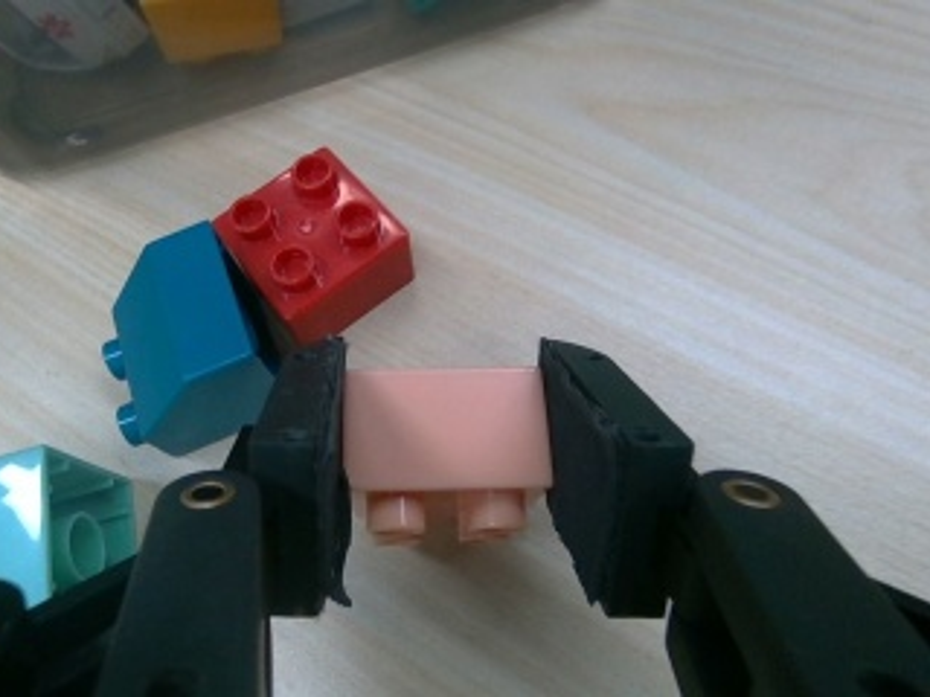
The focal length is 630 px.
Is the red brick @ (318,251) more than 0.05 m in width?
No.
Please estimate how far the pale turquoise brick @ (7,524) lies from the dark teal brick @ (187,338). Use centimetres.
approx 4.2 cm
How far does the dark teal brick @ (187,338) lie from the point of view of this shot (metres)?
0.112 m from the camera.
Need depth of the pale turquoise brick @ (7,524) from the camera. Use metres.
It's about 0.103 m away.
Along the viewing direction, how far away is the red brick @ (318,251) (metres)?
0.131 m, roughly.
